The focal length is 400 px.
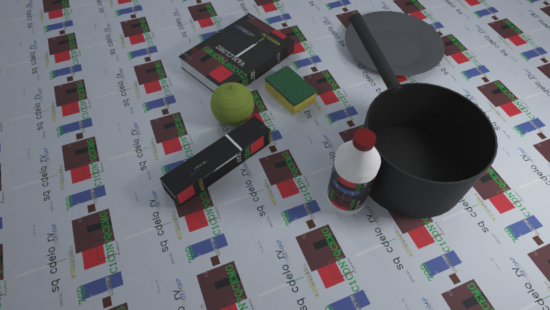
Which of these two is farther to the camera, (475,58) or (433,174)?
(475,58)

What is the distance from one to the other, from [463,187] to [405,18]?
0.516 m

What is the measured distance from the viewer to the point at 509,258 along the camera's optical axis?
2.027ft

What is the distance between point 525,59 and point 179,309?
0.873 m

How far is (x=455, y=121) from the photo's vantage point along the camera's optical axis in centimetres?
69.6

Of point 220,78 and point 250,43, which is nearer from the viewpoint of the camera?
point 220,78

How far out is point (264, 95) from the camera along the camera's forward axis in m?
0.811

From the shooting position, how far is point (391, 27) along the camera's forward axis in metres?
0.933

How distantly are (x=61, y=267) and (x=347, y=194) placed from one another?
17.59 inches

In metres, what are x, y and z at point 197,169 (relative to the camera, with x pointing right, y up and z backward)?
(-0.128, -0.024, -0.659)

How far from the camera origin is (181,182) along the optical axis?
0.644 metres

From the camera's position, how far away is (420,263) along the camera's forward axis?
61.2 centimetres

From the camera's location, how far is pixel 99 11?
37.88 inches

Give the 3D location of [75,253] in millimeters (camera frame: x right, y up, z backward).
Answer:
(-308, -152, -613)

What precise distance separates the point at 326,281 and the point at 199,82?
476 millimetres

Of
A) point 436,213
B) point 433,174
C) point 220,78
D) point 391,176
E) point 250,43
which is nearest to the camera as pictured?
point 391,176

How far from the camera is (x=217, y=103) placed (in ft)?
2.337

